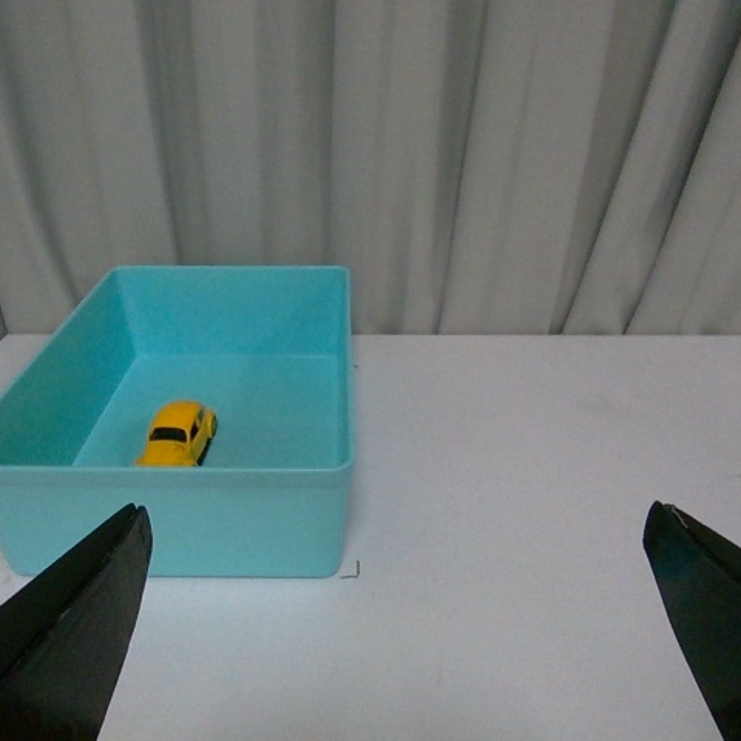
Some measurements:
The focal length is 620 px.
Input: How far to the side of the end effector does the toy seen at (184, 425) lie?
Output: left: 4.8 in
Input: How far past the fingertips, in the pointing direction, is the toy seen at (184, 425)?
Output: about 12.4 in
